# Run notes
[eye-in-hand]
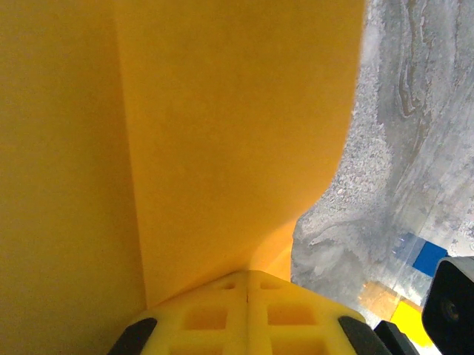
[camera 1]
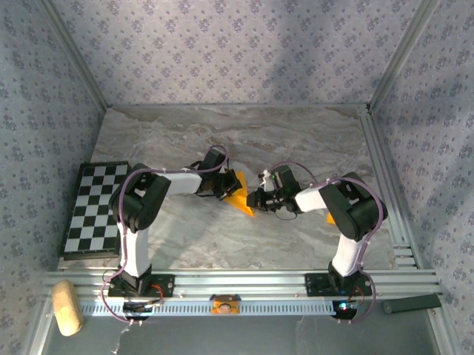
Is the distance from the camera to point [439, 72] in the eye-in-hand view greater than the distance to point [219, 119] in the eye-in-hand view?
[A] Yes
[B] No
A
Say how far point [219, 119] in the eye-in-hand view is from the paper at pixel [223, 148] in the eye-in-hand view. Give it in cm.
0.7 cm.
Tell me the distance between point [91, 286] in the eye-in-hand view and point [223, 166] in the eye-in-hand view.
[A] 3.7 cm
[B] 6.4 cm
A
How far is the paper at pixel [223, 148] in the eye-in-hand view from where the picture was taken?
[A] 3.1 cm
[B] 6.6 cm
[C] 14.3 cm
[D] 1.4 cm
B
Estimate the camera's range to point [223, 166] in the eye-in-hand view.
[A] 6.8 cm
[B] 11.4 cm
A
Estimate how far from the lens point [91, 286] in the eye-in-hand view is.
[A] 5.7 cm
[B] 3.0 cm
A
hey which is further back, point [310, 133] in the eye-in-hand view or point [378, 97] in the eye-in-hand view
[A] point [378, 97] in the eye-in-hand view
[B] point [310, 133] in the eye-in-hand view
A
